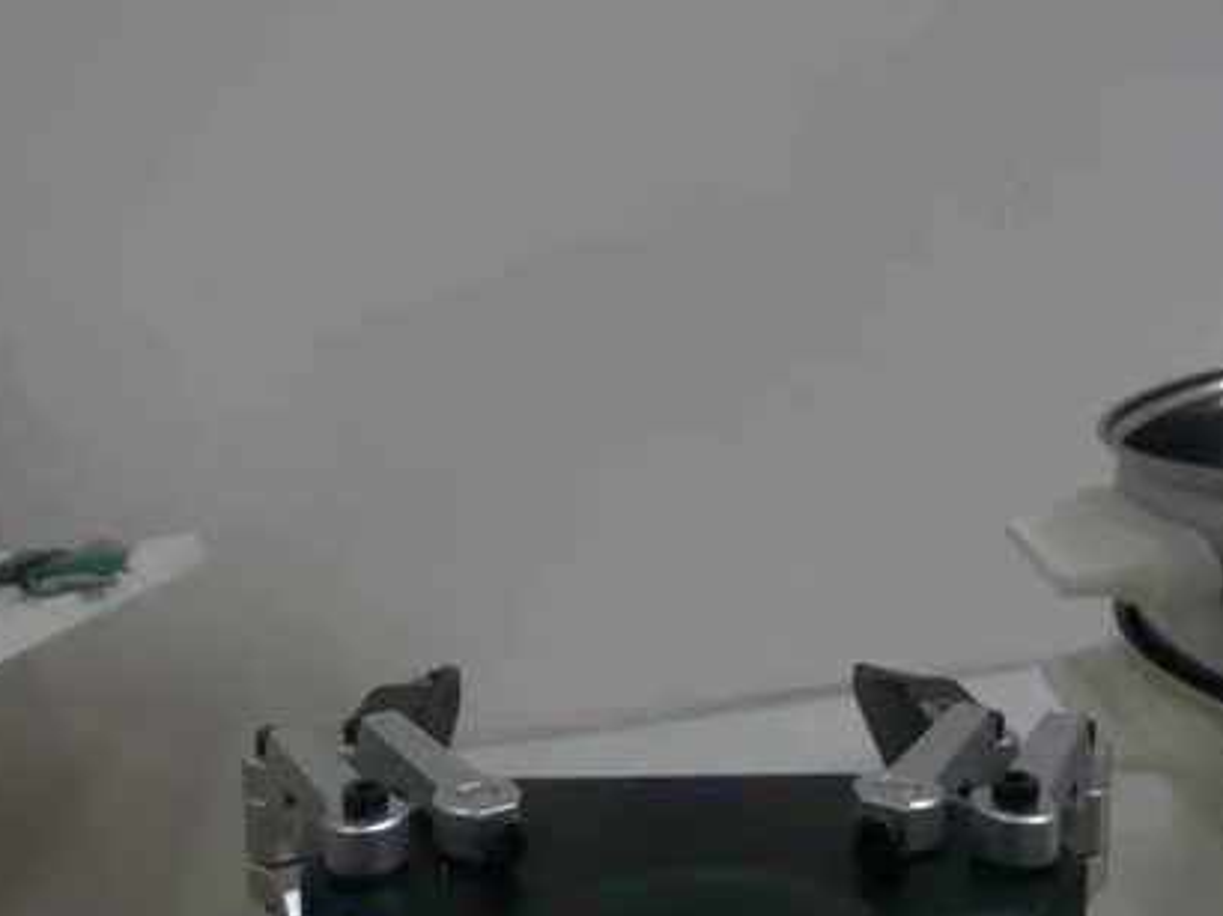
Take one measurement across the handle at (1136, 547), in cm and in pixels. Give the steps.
Actual span: about 7.2 cm
Endpoints: (1009, 529), (1218, 560)
Span in pixels = sqrt((1218 - 1009)^2 + (560 - 529)^2) = 211 px
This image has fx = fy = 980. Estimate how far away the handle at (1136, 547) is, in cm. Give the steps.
Depth = focal length * actual span / span in pixels = 980 * 7.2 / 211 = 33.4 cm
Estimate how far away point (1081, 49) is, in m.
0.622
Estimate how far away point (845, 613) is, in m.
0.700
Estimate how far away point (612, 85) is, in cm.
65.9
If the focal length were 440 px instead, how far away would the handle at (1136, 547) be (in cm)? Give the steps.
Depth = focal length * actual span / span in pixels = 440 * 7.2 / 211 = 15.0 cm
